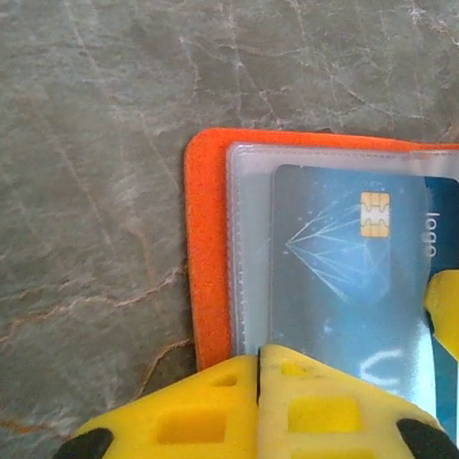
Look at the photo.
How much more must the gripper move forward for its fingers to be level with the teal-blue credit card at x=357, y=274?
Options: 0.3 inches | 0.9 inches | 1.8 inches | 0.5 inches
0.9 inches
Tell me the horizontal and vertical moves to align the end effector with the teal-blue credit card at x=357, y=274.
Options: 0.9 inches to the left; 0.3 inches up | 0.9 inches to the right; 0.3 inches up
0.9 inches to the right; 0.3 inches up
